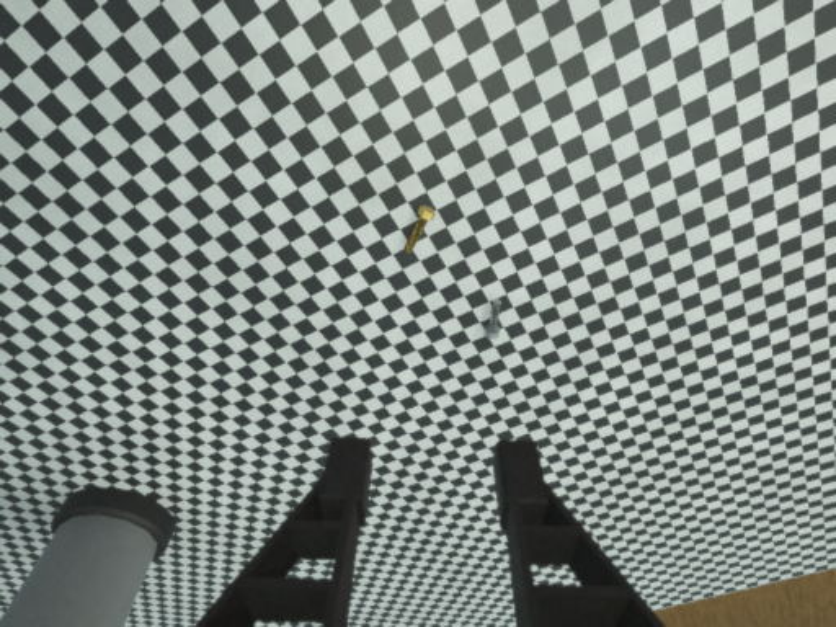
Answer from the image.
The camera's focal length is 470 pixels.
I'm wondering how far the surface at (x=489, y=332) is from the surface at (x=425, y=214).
approx. 0.085 meters

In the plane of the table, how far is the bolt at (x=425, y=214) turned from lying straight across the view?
approx. 64°

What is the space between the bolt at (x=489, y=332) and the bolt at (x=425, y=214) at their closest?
approx. 0.057 meters

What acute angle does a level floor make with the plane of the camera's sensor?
approx. 36°

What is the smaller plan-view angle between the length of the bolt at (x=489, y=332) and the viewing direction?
approx. 4°

